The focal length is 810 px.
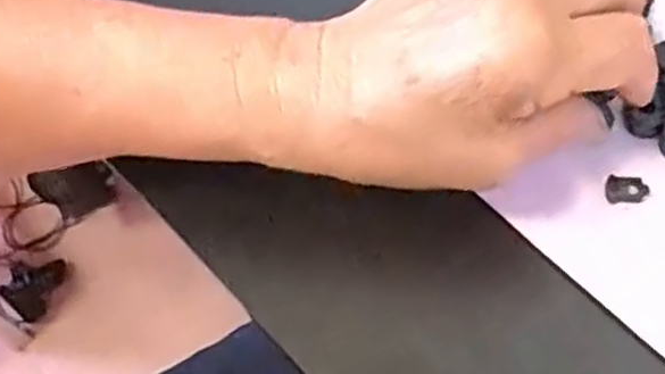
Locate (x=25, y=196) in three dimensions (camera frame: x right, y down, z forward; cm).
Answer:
(-43.5, 1.2, 120.1)

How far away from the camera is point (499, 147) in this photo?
0.824ft

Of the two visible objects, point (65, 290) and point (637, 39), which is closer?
point (637, 39)

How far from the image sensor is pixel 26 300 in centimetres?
116.2

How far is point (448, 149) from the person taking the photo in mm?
252

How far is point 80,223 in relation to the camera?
118.4cm

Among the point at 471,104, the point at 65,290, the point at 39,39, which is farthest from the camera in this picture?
the point at 65,290

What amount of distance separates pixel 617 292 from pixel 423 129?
0.330 ft

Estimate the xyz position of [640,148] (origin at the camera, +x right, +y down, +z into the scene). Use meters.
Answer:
(0.122, -0.015, 0.311)

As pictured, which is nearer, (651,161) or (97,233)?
(651,161)

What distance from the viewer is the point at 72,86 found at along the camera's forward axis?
0.272 m

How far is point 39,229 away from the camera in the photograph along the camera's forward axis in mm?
1229

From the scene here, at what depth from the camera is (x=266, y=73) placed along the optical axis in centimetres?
26.5

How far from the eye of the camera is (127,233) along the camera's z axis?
3.755ft

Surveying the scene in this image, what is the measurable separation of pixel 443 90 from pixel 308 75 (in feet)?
0.160

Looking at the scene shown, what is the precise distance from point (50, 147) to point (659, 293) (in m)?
0.220

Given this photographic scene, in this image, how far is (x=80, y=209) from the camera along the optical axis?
123.0 cm

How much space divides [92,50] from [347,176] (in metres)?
0.092

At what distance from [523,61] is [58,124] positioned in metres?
0.155

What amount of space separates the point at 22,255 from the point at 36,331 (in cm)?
10.9

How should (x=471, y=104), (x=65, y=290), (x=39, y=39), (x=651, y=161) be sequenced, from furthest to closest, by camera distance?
(x=65, y=290)
(x=651, y=161)
(x=39, y=39)
(x=471, y=104)

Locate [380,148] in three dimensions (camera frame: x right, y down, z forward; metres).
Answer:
(0.015, -0.012, 0.258)

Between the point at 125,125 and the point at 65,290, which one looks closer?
the point at 125,125
